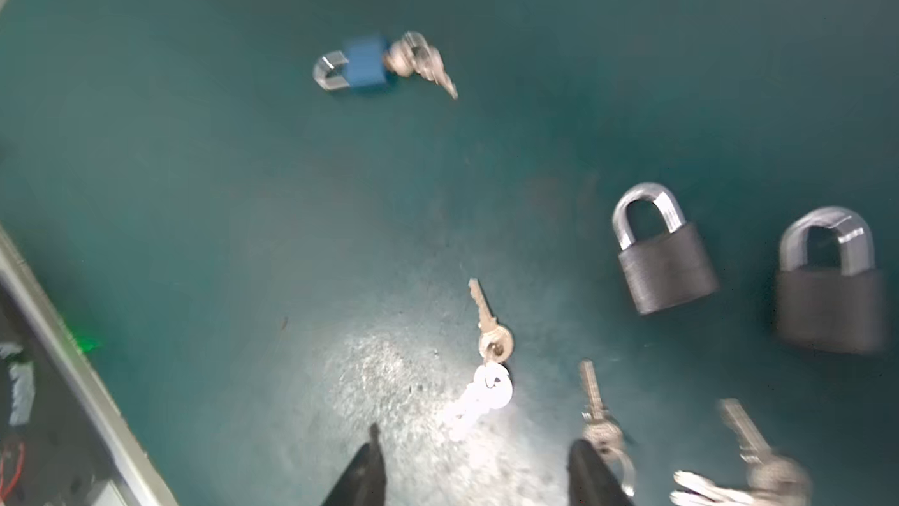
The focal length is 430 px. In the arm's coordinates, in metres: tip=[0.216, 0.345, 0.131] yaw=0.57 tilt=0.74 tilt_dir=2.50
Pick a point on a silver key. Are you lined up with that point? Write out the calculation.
Silver key: at (605, 427)
Spot straight below the gripper: (548, 391)
Gap right in the image ~ 0.025 m
Gap up in the image ~ -0.013 m
Image right, in the arm's axes = (cos(yaw), sin(yaw)) = (cos(0.57), sin(0.57)) = (0.842, 0.540)
Image up, in the arm's axes = (-sin(yaw), cos(yaw)) = (-0.540, 0.842)
Move = gap right * image right + gap up * image up = 0.025 * (0.842, 0.540) + (-0.013) * (-0.540, 0.842) = (0.028, 0.003) m
Target = tip + move = (0.216, 0.345) + (0.028, 0.003) = (0.244, 0.348) m
Distance to move = sqrt(0.028**2 + 0.003**2) = 0.028 m
Lined up (within 0.02 m)? 0.028 >= 0.02, so no
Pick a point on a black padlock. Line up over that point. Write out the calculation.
Black padlock: at (831, 302)
Spot straight below the gripper: (548, 391)
Gap right in the image ~ 0.112 m
Gap up in the image ~ 0.035 m
Image right, in the arm's axes = (cos(yaw), sin(yaw)) = (cos(0.57), sin(0.57)) = (0.842, 0.540)
Image up, in the arm's axes = (-sin(yaw), cos(yaw)) = (-0.540, 0.842)
Move = gap right * image right + gap up * image up = 0.112 * (0.842, 0.540) + 0.035 * (-0.540, 0.842) = (0.075, 0.090) m
Target = tip + move = (0.216, 0.345) + (0.075, 0.090) = (0.291, 0.435) m
Distance to move = sqrt(0.075**2 + 0.090**2) = 0.117 m
Lined up to begin with (within 0.02 m)? 0.117 >= 0.02, so no
